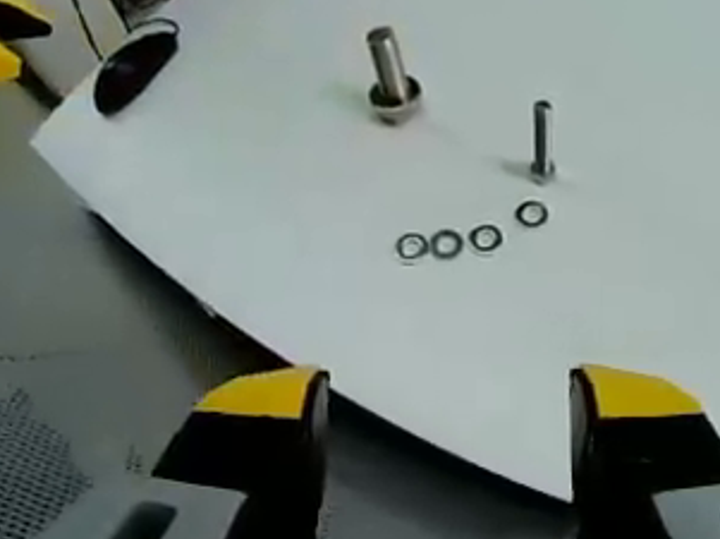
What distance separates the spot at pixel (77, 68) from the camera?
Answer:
1.863 m
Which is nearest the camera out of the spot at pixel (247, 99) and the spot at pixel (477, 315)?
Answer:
The spot at pixel (477, 315)
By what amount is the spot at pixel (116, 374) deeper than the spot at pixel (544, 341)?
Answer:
0.073 m
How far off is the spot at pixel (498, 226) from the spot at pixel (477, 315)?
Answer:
0.056 m
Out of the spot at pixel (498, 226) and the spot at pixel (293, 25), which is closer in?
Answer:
The spot at pixel (498, 226)
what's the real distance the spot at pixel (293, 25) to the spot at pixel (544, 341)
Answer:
0.370 m
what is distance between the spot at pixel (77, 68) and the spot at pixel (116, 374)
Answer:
2.095 m
